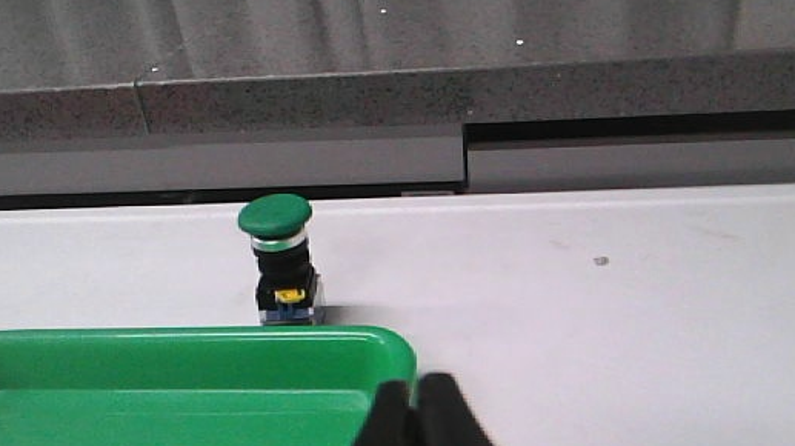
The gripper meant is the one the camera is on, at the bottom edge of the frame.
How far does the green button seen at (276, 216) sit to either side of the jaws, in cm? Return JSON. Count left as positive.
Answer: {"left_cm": 7.3}
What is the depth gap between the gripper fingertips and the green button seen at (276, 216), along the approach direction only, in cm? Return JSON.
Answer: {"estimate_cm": 26.7}
